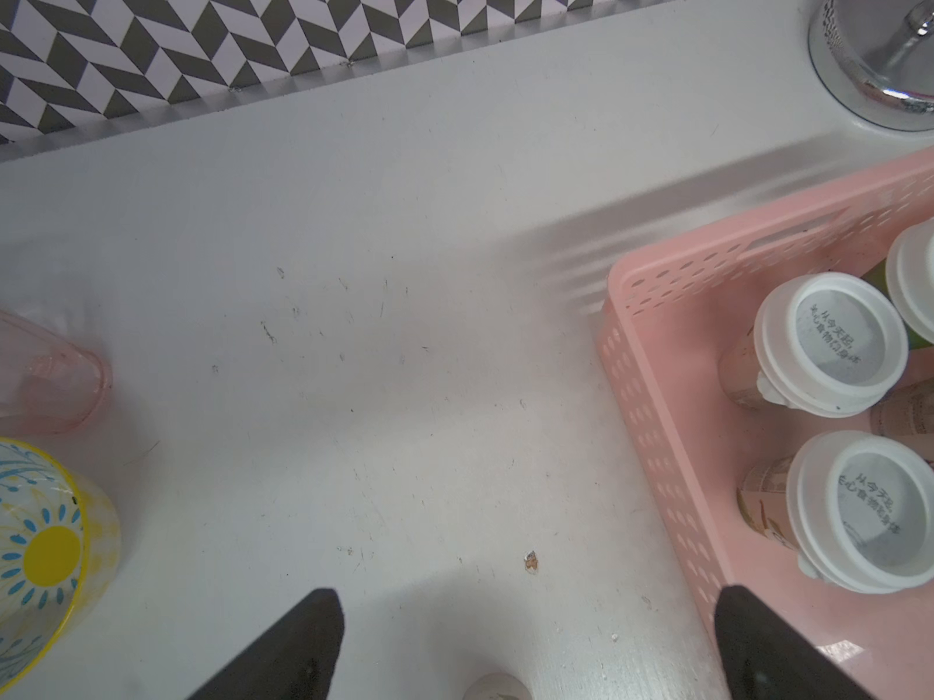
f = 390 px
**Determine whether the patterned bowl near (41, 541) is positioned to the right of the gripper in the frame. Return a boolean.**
false

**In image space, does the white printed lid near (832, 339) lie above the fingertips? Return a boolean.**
True.

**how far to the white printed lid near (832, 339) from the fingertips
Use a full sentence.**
Measured at the fingertips, my distance to the white printed lid near (832, 339) is 22.4 centimeters.

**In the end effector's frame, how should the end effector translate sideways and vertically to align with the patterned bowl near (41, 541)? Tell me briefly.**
You'd move 27.3 centimeters to the left and 10.0 centimeters down.

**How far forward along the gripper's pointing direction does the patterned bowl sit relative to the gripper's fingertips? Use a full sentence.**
Measured along the approach axis, the fingertips are short of the patterned bowl by 10.2 centimeters.

